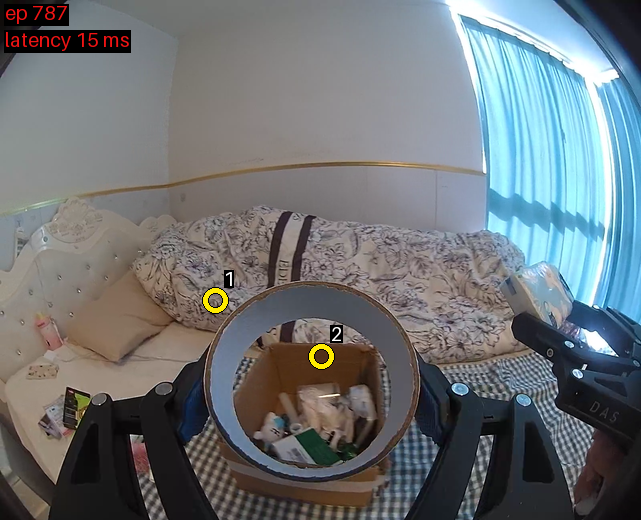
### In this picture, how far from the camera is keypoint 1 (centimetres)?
Around 70.8 centimeters.

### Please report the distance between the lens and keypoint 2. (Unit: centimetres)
The camera is 48.0 centimeters from keypoint 2.

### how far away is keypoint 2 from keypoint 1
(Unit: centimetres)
Around 39.4 centimeters.

